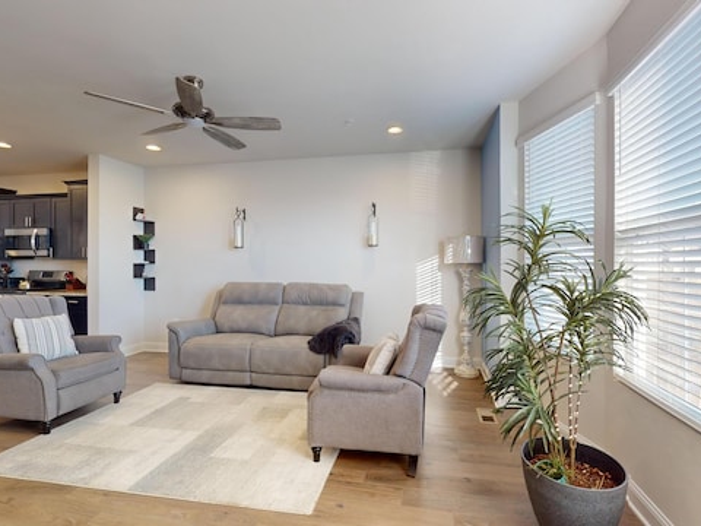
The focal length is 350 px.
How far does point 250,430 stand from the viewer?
277 cm

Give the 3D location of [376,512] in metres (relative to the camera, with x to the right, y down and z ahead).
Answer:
(0.14, 1.31, 1.84)

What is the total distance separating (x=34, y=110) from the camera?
337 cm

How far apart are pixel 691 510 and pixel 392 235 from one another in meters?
3.56

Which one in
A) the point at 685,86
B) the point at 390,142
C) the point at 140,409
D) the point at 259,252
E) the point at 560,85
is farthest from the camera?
the point at 259,252

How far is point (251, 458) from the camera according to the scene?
237 cm

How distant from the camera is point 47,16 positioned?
210 centimetres

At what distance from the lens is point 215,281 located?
514cm

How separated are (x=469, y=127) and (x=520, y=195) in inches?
41.3

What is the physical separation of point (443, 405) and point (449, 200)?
2469 millimetres

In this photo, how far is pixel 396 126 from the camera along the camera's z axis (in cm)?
365

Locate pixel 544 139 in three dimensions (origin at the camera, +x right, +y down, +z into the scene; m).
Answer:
(1.59, -1.01, 2.79)

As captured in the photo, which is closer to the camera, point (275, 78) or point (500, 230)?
point (275, 78)

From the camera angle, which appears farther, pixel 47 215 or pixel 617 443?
pixel 47 215

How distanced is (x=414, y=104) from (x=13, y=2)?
8.67 feet

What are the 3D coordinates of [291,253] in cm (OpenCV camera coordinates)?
(-79, -13, 488)

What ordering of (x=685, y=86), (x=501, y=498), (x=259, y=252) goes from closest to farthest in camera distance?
(x=685, y=86), (x=501, y=498), (x=259, y=252)

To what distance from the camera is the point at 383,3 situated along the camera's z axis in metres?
1.92

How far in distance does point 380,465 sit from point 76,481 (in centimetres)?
181

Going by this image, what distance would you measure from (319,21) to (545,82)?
1.87m

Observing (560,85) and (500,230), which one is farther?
(500,230)

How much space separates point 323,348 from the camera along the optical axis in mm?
3551

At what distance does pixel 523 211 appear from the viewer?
2731 mm
